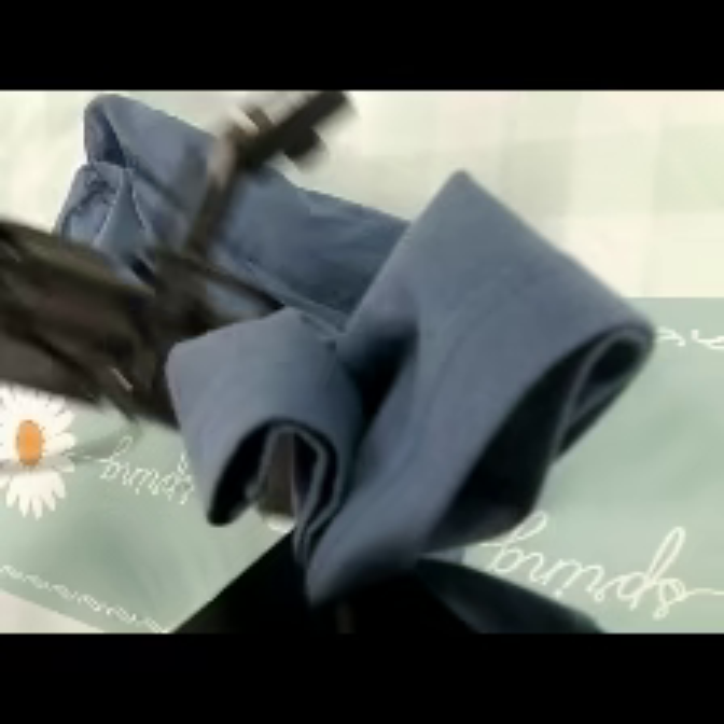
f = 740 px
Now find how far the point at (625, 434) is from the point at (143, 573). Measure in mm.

Best guess: 356 mm.

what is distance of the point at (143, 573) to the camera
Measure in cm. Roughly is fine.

Maybe 55 cm.

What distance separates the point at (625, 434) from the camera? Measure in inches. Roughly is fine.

It's about 14 in away.

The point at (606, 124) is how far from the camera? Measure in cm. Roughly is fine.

The point at (606, 124) sits about 37 cm away.

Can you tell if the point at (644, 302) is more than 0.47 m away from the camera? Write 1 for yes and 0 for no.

0

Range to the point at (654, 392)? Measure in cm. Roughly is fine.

Roughly 36 cm.

